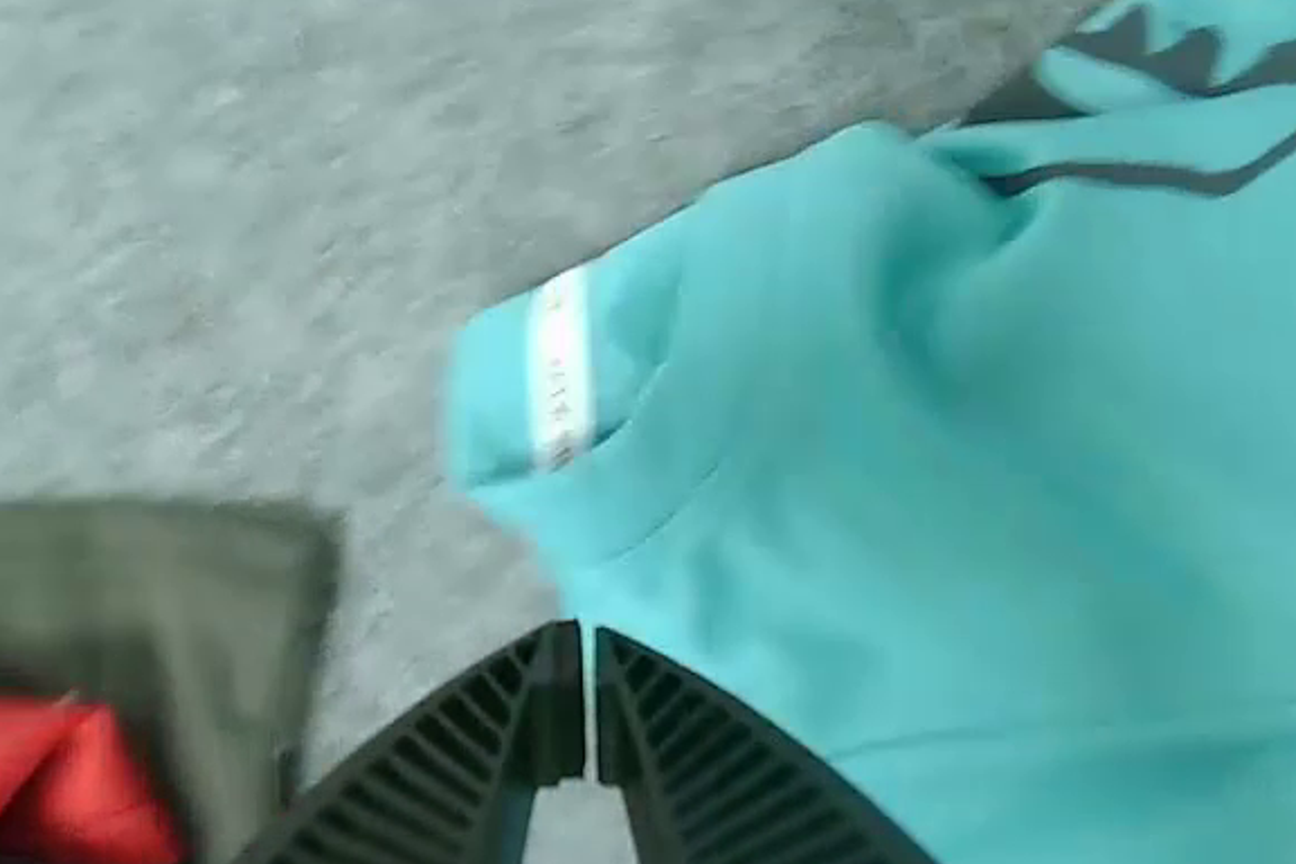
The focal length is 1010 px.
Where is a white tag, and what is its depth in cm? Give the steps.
Location: (565, 376)
Edges: (553, 277), (564, 463)
Apparent size = sqrt((564 - 553)^2 + (463 - 277)^2) = 186 px
True size: about 3.9 cm
Depth = focal length * true size / apparent size = 1010 * 3.9 / 186 = 21.2 cm
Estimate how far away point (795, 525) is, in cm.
19.5
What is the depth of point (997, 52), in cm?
20.5
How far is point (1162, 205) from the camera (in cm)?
19.2
